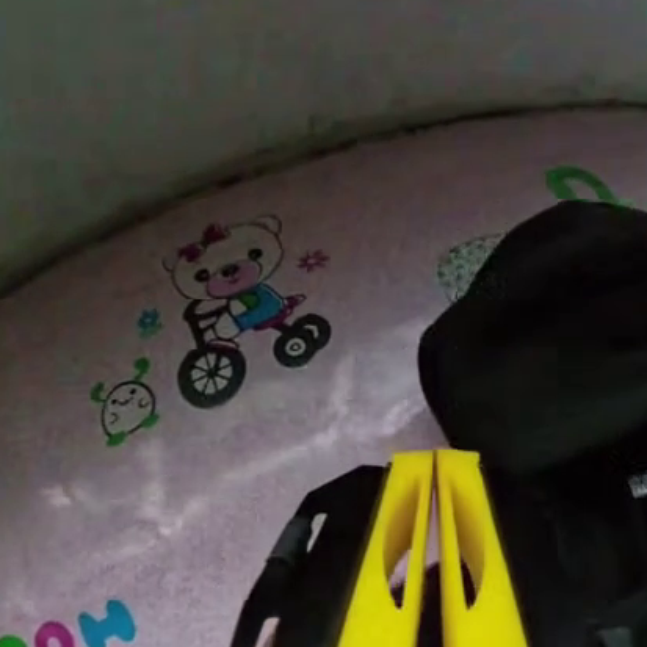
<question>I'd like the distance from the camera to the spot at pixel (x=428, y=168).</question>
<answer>Somewhere near 48.0 centimeters.</answer>
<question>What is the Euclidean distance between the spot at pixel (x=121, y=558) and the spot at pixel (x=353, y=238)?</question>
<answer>Around 34.2 centimeters, point to point.</answer>
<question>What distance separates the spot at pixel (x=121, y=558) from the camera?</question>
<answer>The spot at pixel (x=121, y=558) sits about 29.4 centimeters away.</answer>
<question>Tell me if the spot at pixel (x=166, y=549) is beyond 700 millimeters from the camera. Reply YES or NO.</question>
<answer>NO</answer>
